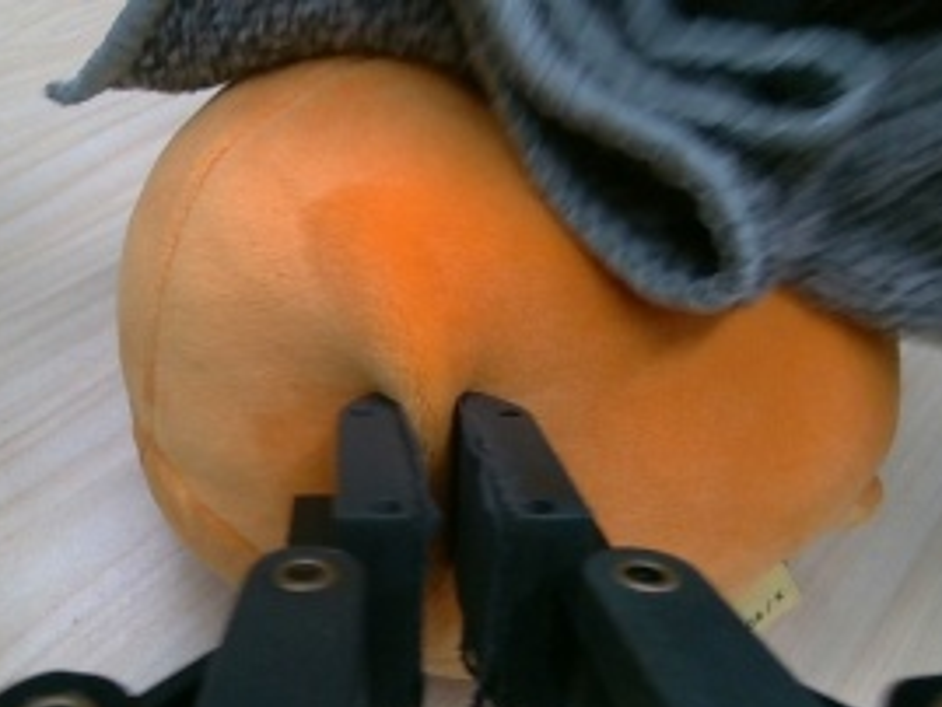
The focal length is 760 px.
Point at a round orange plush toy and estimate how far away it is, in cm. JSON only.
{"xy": [355, 264], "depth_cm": 9.0}
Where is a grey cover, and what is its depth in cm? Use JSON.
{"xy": [842, 148], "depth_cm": 9.4}
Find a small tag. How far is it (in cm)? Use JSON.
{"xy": [768, 603], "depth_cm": 16.5}
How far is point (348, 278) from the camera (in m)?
0.09
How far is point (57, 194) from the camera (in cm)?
23.2
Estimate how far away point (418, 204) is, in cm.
9.3
